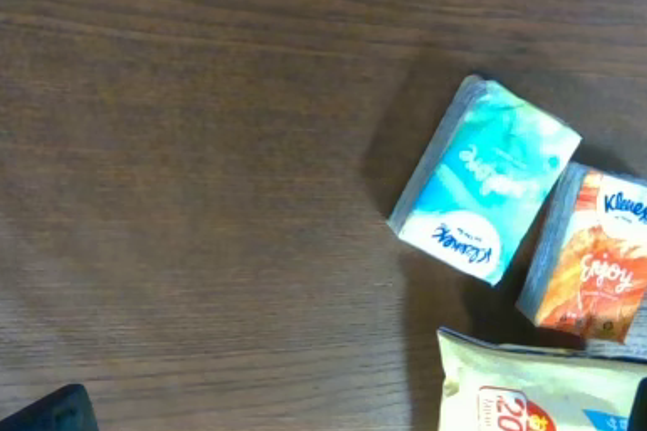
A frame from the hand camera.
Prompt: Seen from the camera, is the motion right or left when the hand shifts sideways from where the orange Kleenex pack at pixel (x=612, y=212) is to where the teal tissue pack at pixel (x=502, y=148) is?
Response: Left.

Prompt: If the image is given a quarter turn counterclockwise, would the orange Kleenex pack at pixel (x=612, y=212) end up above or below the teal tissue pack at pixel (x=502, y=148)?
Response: Above.

